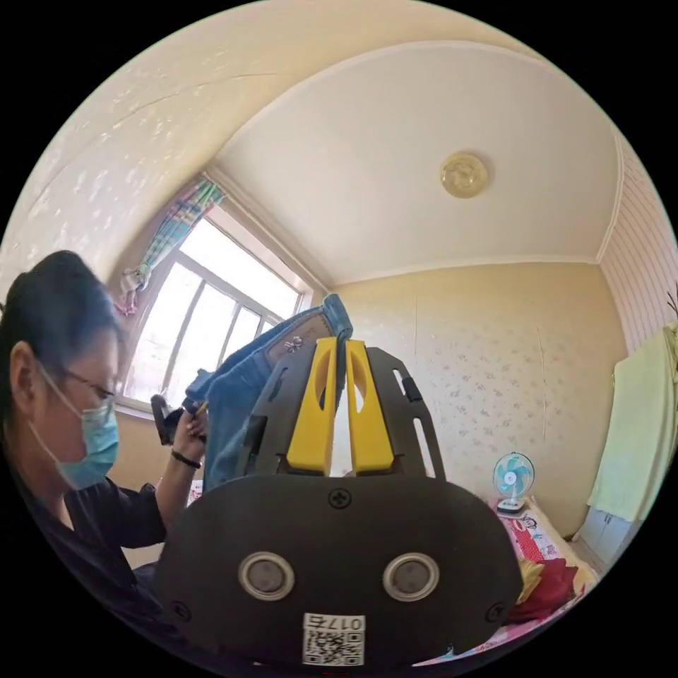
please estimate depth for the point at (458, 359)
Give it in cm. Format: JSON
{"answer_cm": 198}
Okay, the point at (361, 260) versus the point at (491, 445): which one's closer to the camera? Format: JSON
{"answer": "point at (491, 445)"}
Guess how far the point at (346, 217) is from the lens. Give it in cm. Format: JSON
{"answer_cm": 195}
